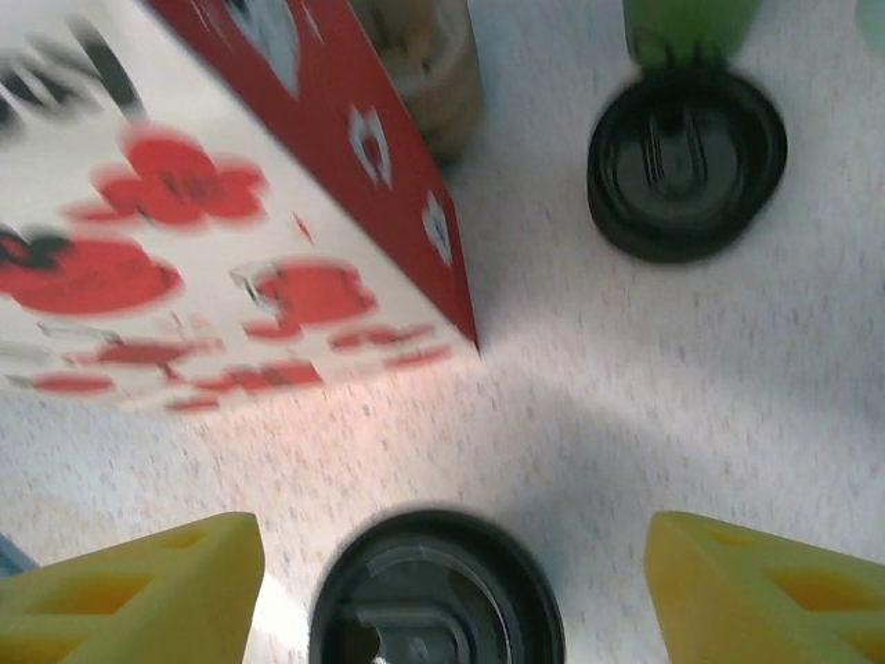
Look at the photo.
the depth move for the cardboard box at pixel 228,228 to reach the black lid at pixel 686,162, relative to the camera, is farther
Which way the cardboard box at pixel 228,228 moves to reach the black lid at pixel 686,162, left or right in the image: right.
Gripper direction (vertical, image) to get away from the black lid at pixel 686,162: down.
